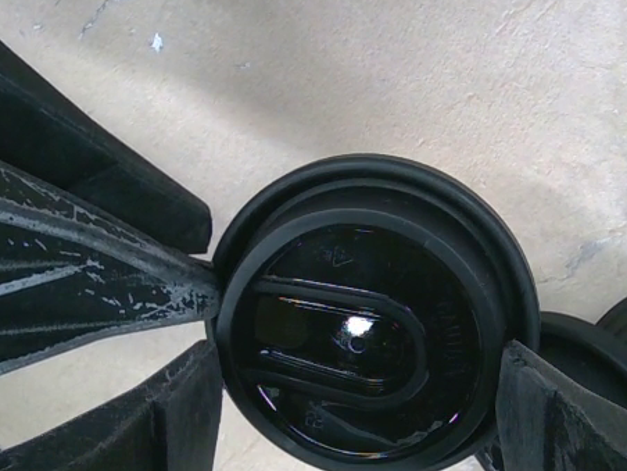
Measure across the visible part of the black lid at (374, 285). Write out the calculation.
Real size ≈ 7.9 cm
Opposite edges: (308, 462), (419, 167)
Apparent size = √((419 - 308)² + (462 - 167)²) = 315 px
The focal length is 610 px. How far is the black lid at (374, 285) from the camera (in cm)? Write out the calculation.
Distance from the camera = focal length · real size / apparent size = 610 · 7.9 / 315 = 15.3 cm
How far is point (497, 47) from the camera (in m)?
0.216
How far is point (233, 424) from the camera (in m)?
0.288
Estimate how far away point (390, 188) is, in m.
0.143
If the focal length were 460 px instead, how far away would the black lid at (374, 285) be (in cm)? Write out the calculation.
Distance from the camera = focal length · real size / apparent size = 460 · 7.9 / 315 = 11.5 cm
